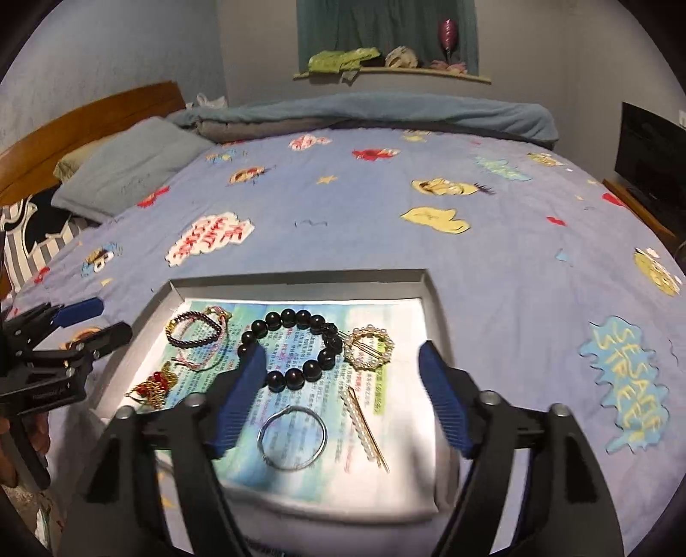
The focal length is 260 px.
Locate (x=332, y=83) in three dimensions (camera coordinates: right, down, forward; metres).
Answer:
(-0.061, -1.619, 1.722)

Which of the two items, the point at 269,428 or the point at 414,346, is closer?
the point at 269,428

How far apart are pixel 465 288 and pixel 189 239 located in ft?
1.409

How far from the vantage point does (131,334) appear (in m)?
0.152

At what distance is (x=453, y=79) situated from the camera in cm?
150.9

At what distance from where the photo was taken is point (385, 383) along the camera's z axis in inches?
7.15

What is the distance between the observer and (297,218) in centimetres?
41.0

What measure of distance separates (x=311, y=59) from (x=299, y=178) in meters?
1.873

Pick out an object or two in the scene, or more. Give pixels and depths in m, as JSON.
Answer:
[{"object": "tray", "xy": [299, 276], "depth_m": 0.248}]

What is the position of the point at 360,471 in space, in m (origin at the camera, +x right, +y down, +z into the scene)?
(0.013, 0.119, 0.133)

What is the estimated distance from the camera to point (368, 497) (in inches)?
4.65

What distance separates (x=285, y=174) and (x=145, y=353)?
0.506 m

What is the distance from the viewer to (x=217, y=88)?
1.620 m

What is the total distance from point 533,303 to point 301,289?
238 millimetres

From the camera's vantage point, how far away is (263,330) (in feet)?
0.761

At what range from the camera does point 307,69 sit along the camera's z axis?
1638 millimetres

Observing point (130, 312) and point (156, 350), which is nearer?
point (156, 350)

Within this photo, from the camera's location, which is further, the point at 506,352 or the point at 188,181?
the point at 188,181
